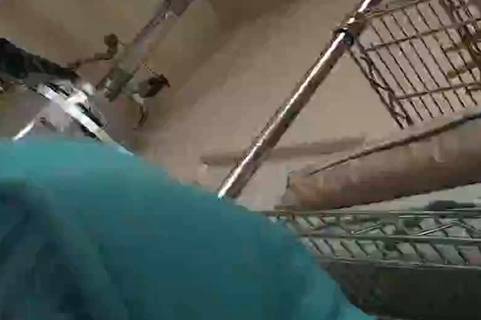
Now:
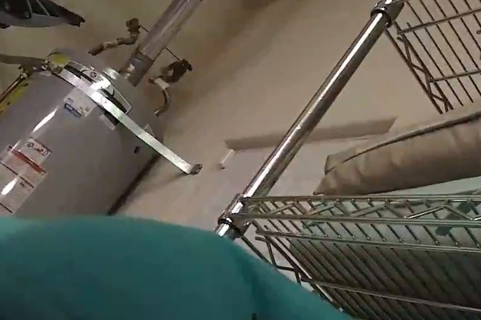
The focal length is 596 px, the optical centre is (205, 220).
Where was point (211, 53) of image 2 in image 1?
[188, 70]
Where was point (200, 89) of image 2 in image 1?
[176, 105]
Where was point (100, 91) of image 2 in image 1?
[76, 105]
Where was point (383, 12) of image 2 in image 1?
[346, 32]
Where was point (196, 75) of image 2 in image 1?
[172, 91]
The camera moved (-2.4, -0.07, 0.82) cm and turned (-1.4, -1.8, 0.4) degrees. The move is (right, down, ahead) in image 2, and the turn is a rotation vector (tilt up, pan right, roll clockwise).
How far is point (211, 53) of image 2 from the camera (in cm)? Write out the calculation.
Same point in image 1: (188, 70)
Lens distortion: small
Corrected for the turn = (188, 70) rotated by (1.4, 1.8, -0.4) degrees = (206, 55)
Parallax in x = 206 - 211 = -5 px, too small to triangulate
Depth by eye ≈ 319.4 cm
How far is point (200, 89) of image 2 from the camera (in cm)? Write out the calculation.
Same point in image 1: (176, 105)
Lens distortion: small
Corrected for the turn = (176, 105) rotated by (1.4, 1.8, -0.4) degrees = (194, 90)
Parallax in x = 194 - 200 = -6 px, too small to triangulate
Depth by eye ≈ 295.0 cm
